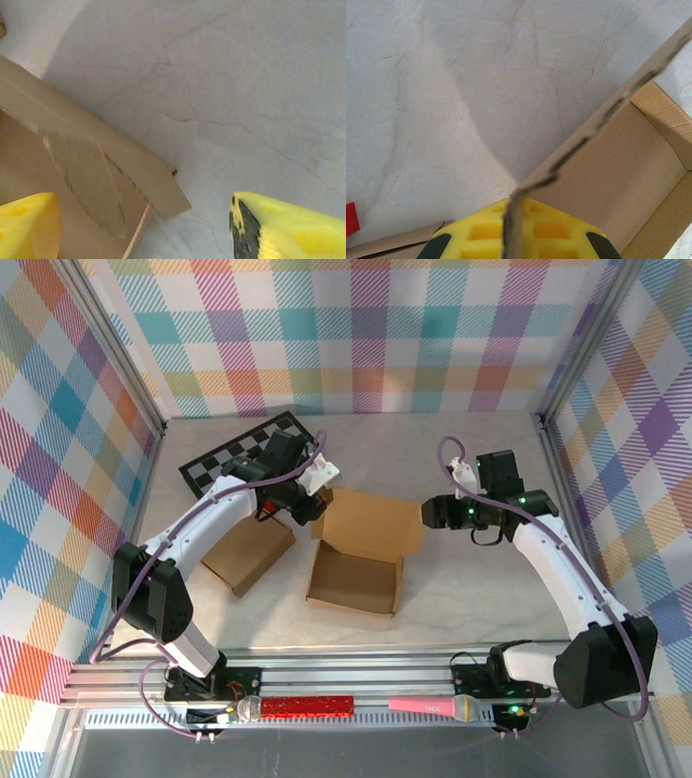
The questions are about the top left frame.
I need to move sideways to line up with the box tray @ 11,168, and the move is 14 cm to the left.
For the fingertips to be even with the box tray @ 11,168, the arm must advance 21 cm.
